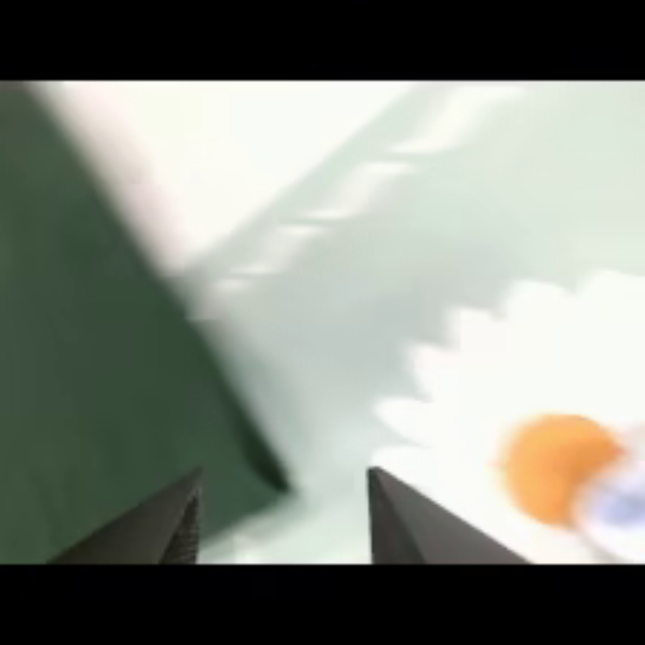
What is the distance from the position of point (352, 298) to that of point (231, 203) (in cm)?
6.2

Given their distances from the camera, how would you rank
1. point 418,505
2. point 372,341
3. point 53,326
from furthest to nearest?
point 53,326, point 372,341, point 418,505

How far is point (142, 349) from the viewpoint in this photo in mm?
300

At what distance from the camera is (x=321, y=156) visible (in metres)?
0.233

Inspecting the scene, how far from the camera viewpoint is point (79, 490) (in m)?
0.349

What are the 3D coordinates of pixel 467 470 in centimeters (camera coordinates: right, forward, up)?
(6.7, 23.4, -4.0)

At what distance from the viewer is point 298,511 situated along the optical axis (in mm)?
274

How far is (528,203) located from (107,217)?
0.177 meters

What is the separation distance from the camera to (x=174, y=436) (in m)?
0.303

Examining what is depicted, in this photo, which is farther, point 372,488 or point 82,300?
point 82,300

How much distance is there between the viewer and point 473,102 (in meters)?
0.205

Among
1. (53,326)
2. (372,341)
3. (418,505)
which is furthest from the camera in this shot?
(53,326)

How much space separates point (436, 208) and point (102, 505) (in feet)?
0.746

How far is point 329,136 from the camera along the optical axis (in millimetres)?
230

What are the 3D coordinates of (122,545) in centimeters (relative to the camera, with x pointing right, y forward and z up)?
(-3.3, 13.8, -3.9)

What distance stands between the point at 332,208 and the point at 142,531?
0.137 meters

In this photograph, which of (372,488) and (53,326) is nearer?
(372,488)

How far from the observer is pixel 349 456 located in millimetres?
254

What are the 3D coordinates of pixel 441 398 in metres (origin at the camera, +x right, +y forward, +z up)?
(0.057, 0.233, -0.014)

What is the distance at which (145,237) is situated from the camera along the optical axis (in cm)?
28.3

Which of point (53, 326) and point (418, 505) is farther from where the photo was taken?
point (53, 326)

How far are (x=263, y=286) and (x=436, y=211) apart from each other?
0.073m

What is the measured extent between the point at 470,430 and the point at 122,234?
0.168 metres
